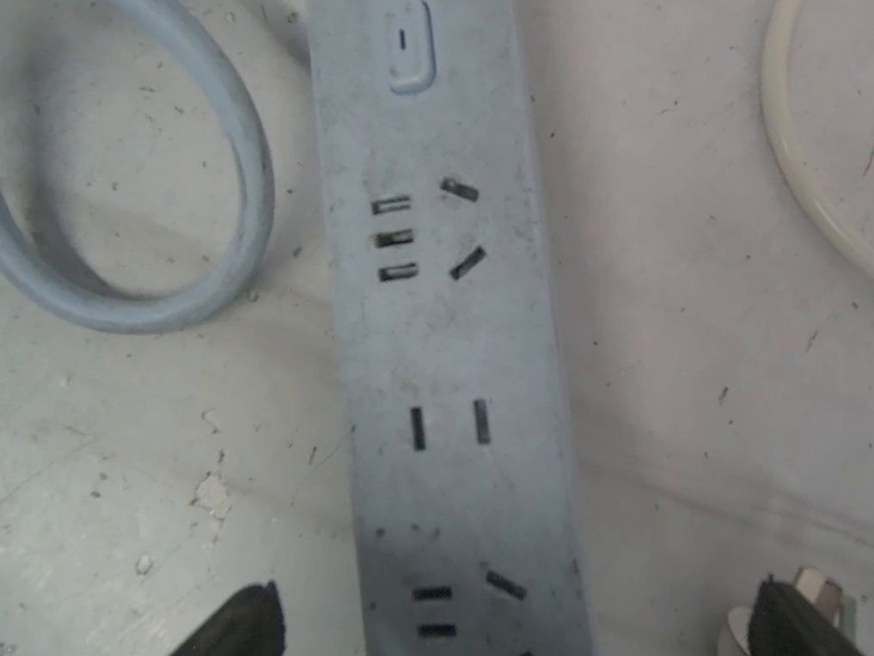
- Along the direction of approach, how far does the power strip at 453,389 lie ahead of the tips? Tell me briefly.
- 2.8 centimetres along the approach axis.
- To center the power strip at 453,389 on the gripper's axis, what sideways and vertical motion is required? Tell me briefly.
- Go 1.2 centimetres to the left and 2.3 centimetres up.
